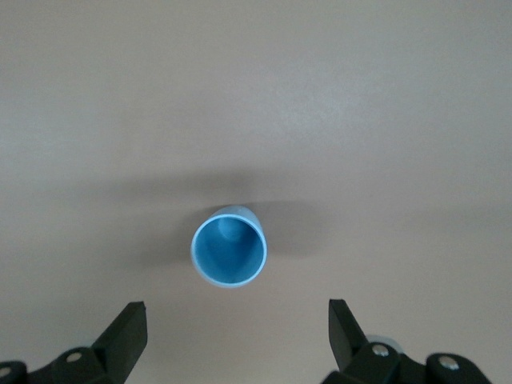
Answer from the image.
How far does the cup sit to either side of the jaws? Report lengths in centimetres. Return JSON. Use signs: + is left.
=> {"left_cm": 2.6}
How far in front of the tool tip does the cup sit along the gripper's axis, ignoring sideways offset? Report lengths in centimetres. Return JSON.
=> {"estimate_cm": 23.8}
